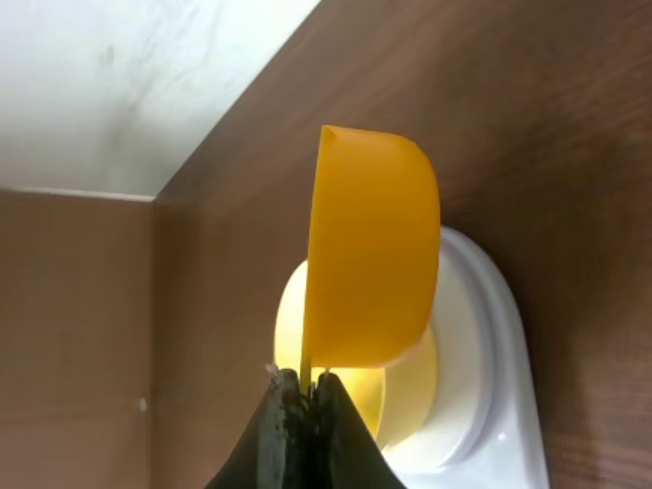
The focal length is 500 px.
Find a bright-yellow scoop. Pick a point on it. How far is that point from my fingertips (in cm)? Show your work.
Where the fingertips would meet: pixel (313, 395), depth ≈ 9.5 cm
Bright-yellow scoop: pixel (373, 235), depth ≈ 9.4 cm
Forward = object depth - fingertip depth = 9.4 - 9.5 = -0.1 cm
Right of the fingertips ≈ 1.1 cm
Down from the fingertips ≈ -3.1 cm
Distance = √(forward² + right² + down²) = √((-0.1)² + 1.1² + (-3.1)²) = 3.3 cm
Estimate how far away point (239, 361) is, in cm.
59.8
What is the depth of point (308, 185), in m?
0.488
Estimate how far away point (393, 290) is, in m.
0.094
